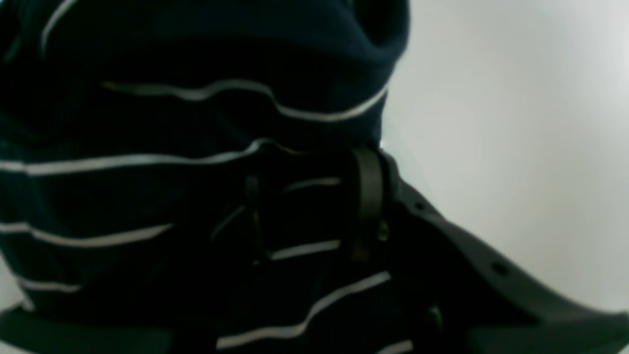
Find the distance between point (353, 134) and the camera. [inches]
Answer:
Approximately 4.1 in.
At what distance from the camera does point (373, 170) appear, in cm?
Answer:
Approximately 8.8 cm.
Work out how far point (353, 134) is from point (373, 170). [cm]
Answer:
Approximately 2.2 cm.
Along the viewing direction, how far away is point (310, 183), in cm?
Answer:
Approximately 10.7 cm.
